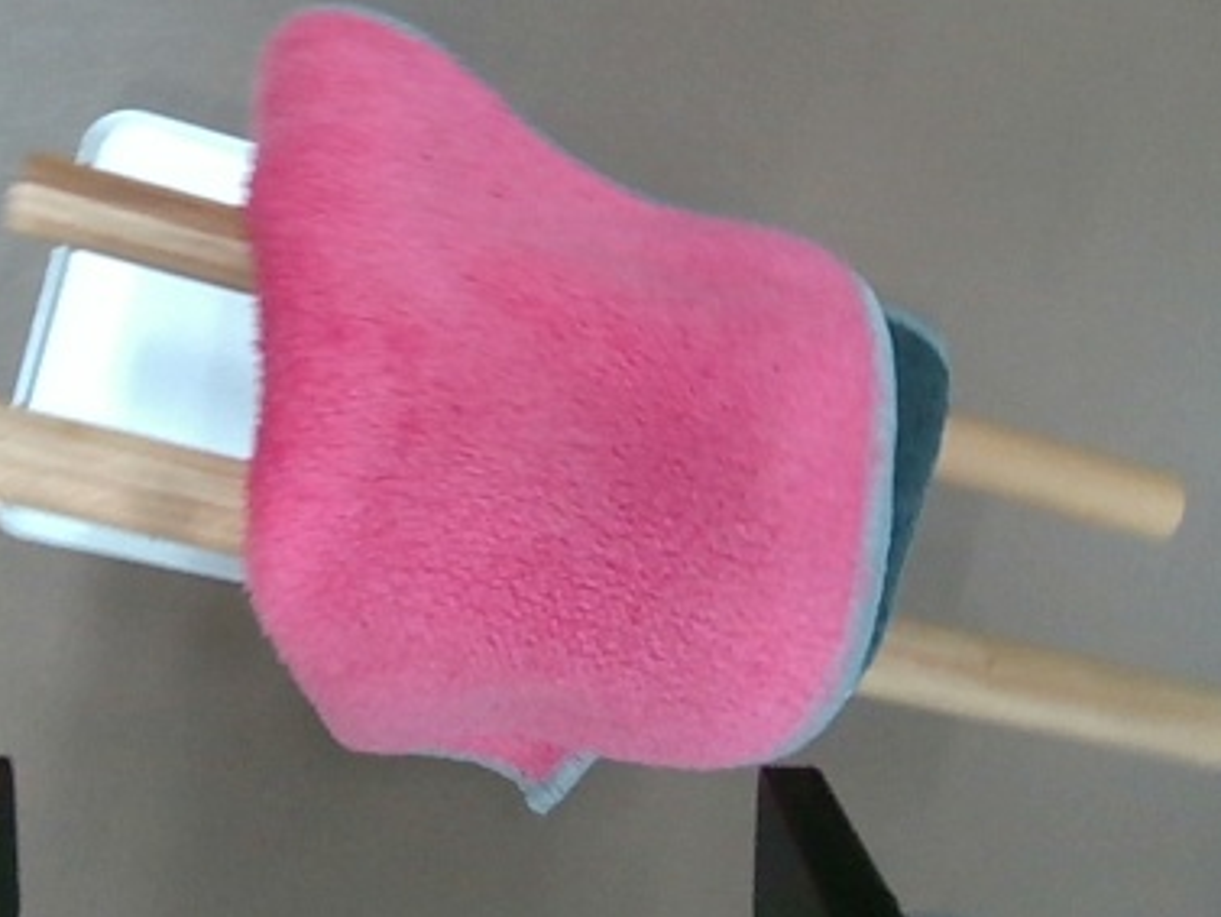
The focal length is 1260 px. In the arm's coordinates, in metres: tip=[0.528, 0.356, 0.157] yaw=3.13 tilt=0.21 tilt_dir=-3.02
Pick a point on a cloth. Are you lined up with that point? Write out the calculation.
Cloth: at (558, 464)
Going straight down, the gripper lands at: (362, 706)
Error right in the image: about 0.032 m
Error up in the image: about 0.036 m
Image right, in the arm's axes = (cos(yaw), sin(yaw)) = (cos(3.13), sin(3.13)) = (-1.000, 0.012)
Image up, in the arm's axes = (-sin(yaw), cos(yaw)) = (-0.012, -1.000)
Move = error right * image right + error up * image up = 0.032 * (-1.000, 0.012) + 0.036 * (-0.012, -1.000) = (-0.032, -0.036) m
Goal = tip + move = (0.528, 0.356) + (-0.032, -0.036) = (0.496, 0.320) m
Distance to move = sqrt((-0.032)^2 + (-0.036)^2) = 0.048 m
Lined up (within 0.02 m)? 0.048 >= 0.02, so no
